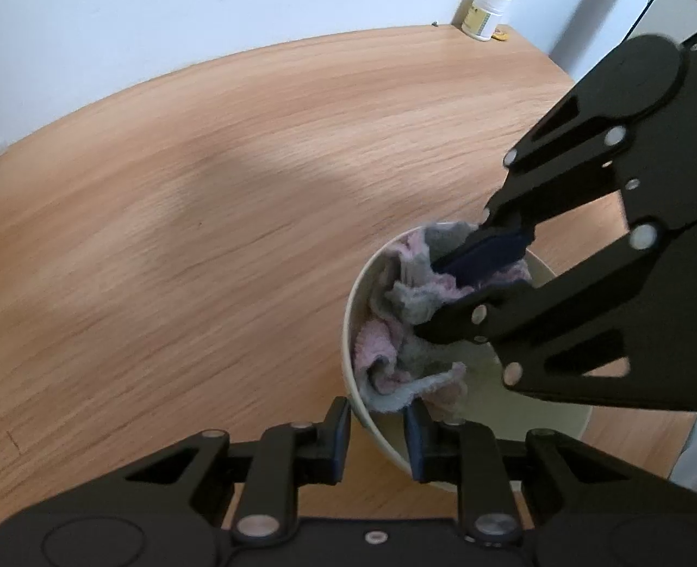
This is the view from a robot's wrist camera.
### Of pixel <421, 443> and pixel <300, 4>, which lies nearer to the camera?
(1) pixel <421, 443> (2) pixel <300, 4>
1

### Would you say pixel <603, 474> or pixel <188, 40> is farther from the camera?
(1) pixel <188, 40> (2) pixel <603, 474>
1

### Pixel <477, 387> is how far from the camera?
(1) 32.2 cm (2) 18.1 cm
2

